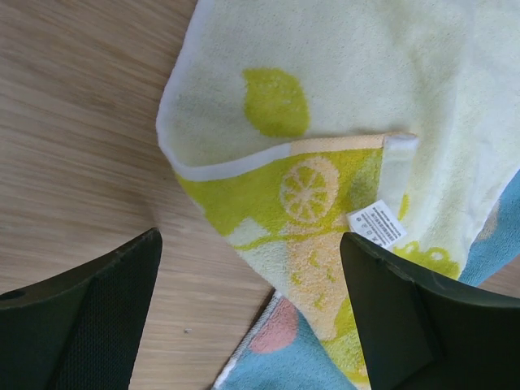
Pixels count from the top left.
For the white label seen at column 374, row 223, what's the left/right correction for the gripper? Right: 2.5 inches.
tcp to the white label seen at column 374, row 223 along the approach axis, how far 0.6 inches.
